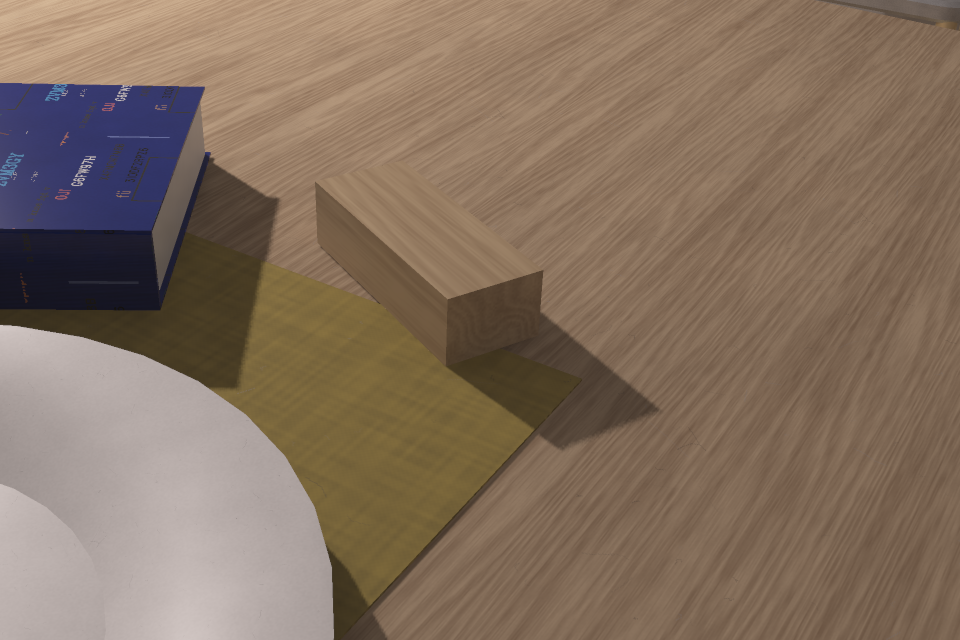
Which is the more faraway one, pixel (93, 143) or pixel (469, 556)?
Pixel (93, 143).
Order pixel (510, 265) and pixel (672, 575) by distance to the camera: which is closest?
Pixel (672, 575).
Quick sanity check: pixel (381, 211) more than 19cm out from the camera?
Yes.
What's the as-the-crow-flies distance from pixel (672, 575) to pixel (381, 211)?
16.5cm.
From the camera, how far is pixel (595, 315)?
40.8cm.
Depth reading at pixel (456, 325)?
37.2cm.
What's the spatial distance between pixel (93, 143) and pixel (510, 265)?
16.2cm.
